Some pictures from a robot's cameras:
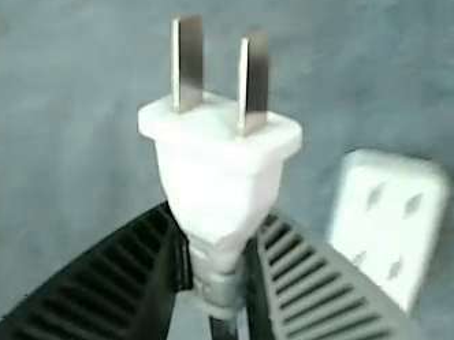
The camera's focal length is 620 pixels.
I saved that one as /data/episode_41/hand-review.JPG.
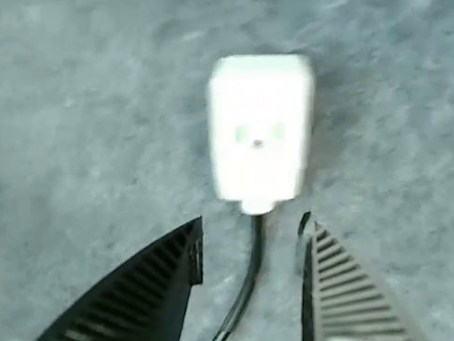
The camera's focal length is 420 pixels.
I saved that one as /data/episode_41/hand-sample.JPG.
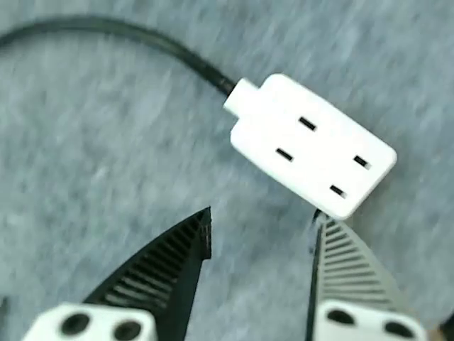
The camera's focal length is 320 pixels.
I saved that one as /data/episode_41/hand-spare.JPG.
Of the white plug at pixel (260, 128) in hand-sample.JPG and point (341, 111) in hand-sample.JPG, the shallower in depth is the white plug at pixel (260, 128) in hand-sample.JPG.
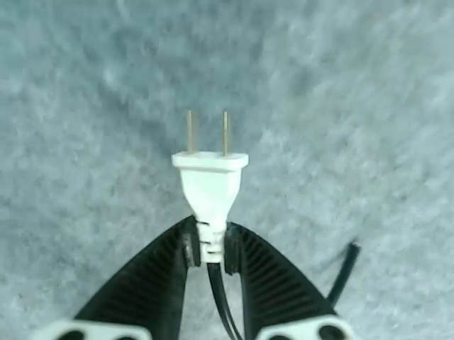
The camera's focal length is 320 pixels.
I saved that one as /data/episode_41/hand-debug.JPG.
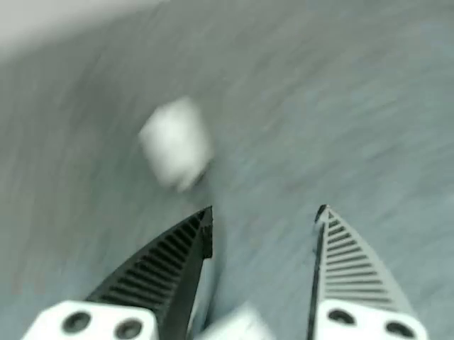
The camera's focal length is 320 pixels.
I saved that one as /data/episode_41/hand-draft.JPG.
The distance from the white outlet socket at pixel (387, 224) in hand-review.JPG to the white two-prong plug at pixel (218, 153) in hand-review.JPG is 10.3 cm.
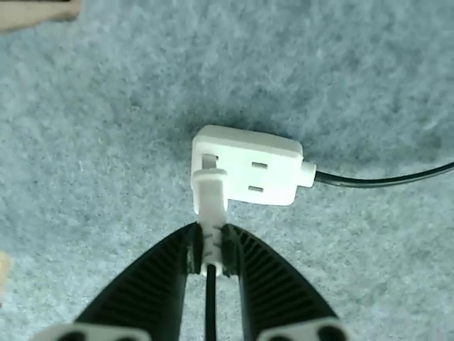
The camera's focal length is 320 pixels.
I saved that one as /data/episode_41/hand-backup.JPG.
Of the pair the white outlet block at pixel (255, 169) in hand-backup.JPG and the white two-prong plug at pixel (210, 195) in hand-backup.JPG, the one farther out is the white outlet block.
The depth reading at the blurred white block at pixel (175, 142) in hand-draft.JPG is 22.1 cm.
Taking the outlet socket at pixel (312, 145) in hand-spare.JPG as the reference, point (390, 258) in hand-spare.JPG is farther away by 2.6 cm.
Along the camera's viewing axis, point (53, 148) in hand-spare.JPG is 14.2 cm out.
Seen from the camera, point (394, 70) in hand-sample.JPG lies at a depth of 14.5 cm.
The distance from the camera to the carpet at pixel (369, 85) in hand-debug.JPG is 12.6 cm.
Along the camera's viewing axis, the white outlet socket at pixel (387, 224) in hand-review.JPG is 19.3 cm out.
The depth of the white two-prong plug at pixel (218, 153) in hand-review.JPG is 10.5 cm.
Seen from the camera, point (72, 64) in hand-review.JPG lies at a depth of 20.7 cm.
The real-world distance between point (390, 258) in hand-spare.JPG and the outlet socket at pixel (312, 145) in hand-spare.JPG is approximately 6.4 cm.
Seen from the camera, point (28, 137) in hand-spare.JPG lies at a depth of 14.2 cm.
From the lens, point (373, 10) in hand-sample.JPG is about 13.8 cm away.
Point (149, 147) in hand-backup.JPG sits 16.6 cm from the camera.
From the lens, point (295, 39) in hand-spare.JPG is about 11.2 cm away.
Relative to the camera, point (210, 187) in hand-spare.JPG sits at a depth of 13.5 cm.
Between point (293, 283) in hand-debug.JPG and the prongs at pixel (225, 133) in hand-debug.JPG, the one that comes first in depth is point (293, 283) in hand-debug.JPG.
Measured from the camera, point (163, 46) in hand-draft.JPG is 25.8 cm away.
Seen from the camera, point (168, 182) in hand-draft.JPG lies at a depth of 23.9 cm.
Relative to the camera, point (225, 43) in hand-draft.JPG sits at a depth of 24.2 cm.
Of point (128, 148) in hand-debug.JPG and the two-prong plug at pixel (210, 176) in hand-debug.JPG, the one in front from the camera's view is the two-prong plug at pixel (210, 176) in hand-debug.JPG.
